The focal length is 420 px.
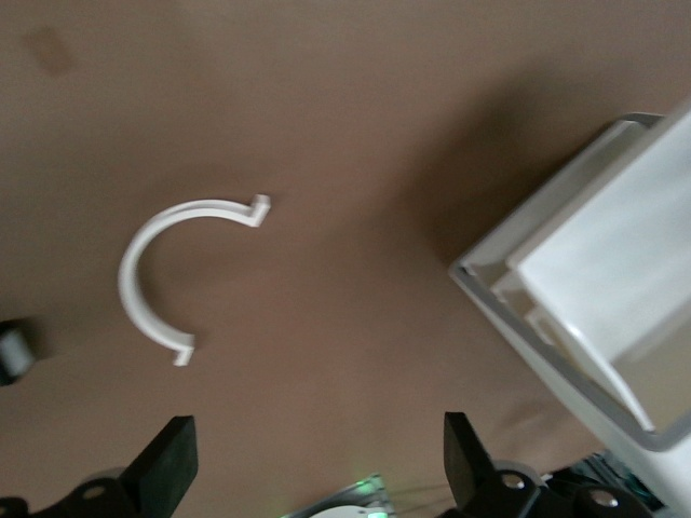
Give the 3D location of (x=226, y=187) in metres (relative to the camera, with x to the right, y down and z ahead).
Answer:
(-0.115, -0.072, 0.393)

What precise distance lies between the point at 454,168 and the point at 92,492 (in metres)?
0.427

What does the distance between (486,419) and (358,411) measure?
0.232 m

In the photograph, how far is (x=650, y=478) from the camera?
329 mm

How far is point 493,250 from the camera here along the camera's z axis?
0.495 meters

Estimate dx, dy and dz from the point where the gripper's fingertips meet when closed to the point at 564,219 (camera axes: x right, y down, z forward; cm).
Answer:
(16.4, -9.4, 13.3)

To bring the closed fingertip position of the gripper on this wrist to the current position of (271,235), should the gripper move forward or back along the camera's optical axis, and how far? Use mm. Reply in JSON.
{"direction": "forward", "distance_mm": 263}

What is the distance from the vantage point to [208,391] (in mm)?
488

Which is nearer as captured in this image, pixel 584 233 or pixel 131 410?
pixel 584 233

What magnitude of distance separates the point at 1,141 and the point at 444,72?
1.266 feet

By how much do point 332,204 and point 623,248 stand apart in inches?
10.20

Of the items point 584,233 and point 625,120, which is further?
point 625,120

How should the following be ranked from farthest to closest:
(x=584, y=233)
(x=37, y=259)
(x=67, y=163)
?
(x=37, y=259) → (x=67, y=163) → (x=584, y=233)

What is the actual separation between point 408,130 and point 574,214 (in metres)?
0.190

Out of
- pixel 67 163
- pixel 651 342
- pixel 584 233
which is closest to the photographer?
pixel 584 233

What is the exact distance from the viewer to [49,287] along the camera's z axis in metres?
0.385

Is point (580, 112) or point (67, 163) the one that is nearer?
point (67, 163)

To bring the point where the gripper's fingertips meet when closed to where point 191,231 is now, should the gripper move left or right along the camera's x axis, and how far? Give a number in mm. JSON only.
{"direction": "left", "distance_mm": 141}

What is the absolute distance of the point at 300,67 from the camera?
0.367 m

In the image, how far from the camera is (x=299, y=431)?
0.559 metres

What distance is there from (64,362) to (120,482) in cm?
38.3

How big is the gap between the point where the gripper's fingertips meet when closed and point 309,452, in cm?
46.7

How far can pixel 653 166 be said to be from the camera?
0.296 metres

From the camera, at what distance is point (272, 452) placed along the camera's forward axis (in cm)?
56.2

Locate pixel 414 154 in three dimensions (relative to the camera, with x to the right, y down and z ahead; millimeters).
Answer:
(68, -113, 435)

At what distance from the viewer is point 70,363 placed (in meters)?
0.422

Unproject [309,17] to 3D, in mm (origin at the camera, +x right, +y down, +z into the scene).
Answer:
(-34, -209, 352)
